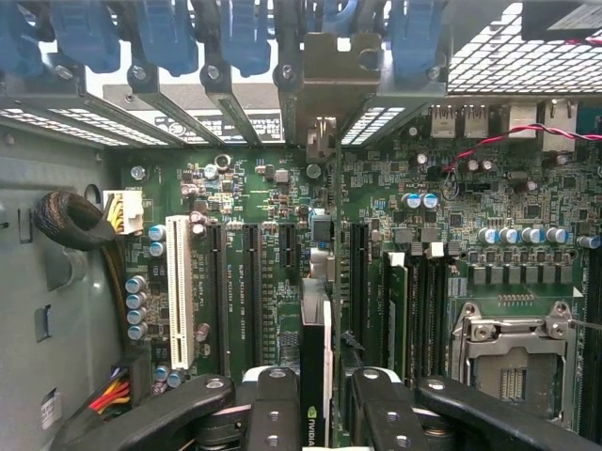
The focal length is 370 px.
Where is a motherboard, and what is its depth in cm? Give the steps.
Pixel: (458, 272)
Edges: (127, 239), (591, 280)
Span in pixels = sqrt((591 - 127)**2 + (280 - 239)**2) = 466 px
Physical span ~ 27.6 cm
Distance = focal length * physical span / span in pixels = 370 * 27.6 / 466 = 21.9 cm
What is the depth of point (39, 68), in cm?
9.8
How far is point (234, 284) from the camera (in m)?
0.216
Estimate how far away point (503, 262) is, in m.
0.217
